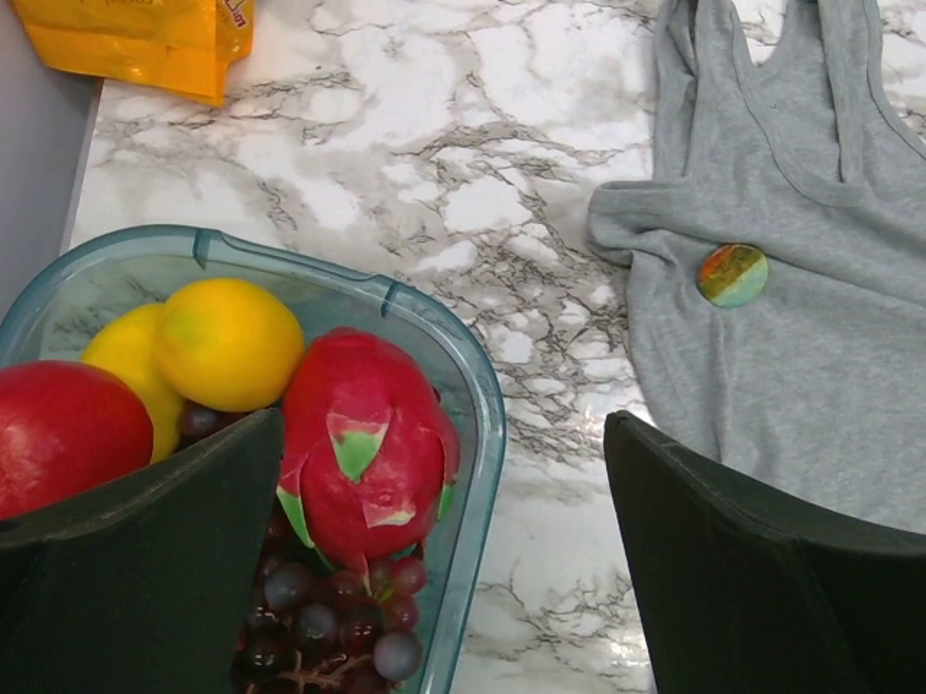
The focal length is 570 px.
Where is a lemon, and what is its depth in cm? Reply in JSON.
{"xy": [229, 343], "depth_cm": 26.3}
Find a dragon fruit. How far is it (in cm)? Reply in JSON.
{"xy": [371, 456], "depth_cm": 25.6}
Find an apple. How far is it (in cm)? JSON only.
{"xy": [75, 430], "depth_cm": 23.0}
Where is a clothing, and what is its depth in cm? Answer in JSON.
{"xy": [786, 158], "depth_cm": 39.9}
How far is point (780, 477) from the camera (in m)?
0.36
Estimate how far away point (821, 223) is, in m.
0.40
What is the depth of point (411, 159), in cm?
38.6
